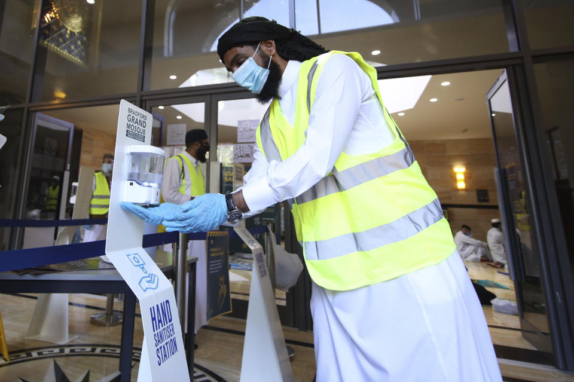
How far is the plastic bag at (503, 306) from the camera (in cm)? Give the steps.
Edge pixels: (491, 305), (518, 309)
Real size ~ 29.0 cm
Apparent size = sqrt((518 - 491)**2 + (309 - 305)**2) = 27 px
Focal length ~ 280 px
Distance from the camera = focal length * real size / apparent size = 280 * 29.0 / 27 = 300.7 cm
